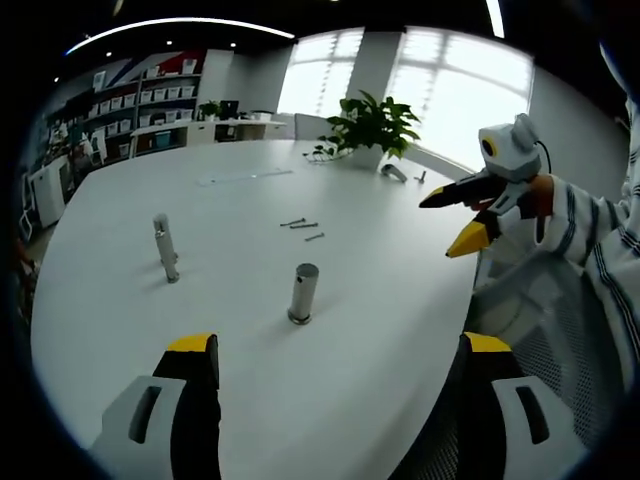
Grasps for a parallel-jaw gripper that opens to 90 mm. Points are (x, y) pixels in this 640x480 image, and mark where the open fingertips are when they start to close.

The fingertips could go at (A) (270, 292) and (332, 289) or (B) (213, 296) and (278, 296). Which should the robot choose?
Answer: A

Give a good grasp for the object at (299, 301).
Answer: [[282, 289], [324, 298]]

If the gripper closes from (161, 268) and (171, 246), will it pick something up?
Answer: Yes

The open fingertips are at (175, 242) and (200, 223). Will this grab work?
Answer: No

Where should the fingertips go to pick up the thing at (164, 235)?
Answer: [[152, 259], [181, 253]]

